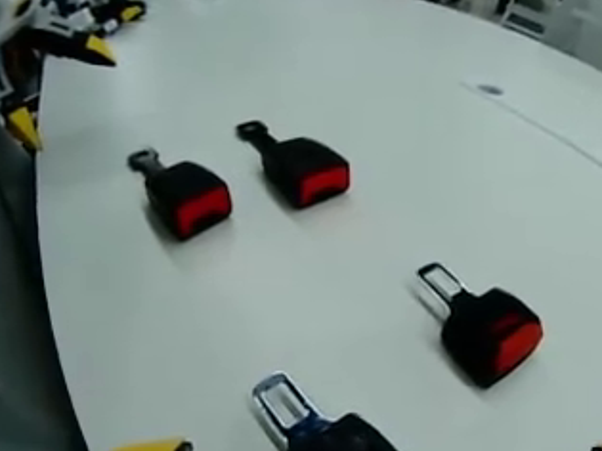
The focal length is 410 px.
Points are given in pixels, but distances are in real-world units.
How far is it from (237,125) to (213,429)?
12.16 inches

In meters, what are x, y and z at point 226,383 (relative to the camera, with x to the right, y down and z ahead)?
(-0.043, 0.083, 0.204)

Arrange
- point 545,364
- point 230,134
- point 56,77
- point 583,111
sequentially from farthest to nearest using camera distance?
point 56,77 → point 583,111 → point 230,134 → point 545,364

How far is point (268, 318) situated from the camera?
0.779ft

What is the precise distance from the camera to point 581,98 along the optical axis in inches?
23.50

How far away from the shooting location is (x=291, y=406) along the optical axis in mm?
194

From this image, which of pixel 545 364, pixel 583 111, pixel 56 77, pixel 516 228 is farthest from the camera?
pixel 56 77

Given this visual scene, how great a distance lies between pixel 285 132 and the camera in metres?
0.41

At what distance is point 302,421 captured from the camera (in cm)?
18.1

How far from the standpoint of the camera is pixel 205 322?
23.6 cm

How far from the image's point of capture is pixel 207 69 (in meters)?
0.58

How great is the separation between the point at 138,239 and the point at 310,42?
1.754ft

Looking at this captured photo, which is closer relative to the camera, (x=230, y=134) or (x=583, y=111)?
(x=230, y=134)

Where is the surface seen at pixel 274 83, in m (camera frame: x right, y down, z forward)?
(-0.041, -0.194, 0.527)

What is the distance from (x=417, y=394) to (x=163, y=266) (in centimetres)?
18.6

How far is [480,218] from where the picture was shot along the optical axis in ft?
1.02

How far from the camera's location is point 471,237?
0.29m

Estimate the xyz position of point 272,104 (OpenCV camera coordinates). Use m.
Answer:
(-0.037, -0.145, 0.470)

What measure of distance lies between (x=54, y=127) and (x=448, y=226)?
50.0 centimetres

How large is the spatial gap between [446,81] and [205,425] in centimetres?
56.4

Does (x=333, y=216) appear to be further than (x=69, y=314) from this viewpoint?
Yes

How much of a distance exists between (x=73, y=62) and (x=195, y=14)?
376mm

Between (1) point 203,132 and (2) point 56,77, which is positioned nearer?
(1) point 203,132
